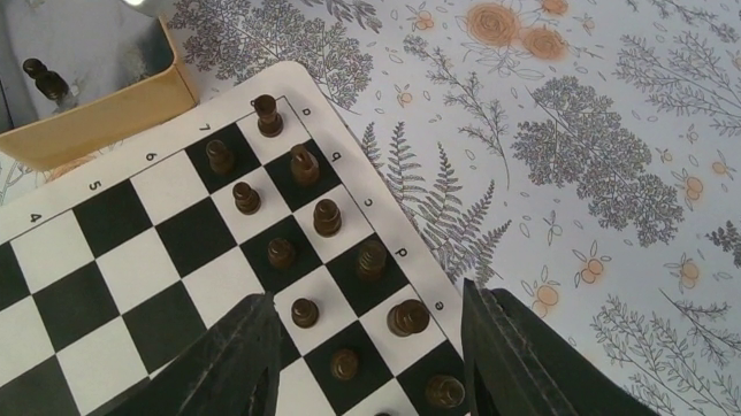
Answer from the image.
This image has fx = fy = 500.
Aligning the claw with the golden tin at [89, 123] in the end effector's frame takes 17.0 centimetres to the left and 3.9 centimetres down.
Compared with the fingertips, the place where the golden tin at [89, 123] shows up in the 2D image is higher.
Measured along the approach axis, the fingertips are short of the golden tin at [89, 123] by 18.5 centimetres.
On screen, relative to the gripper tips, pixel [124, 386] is lower.
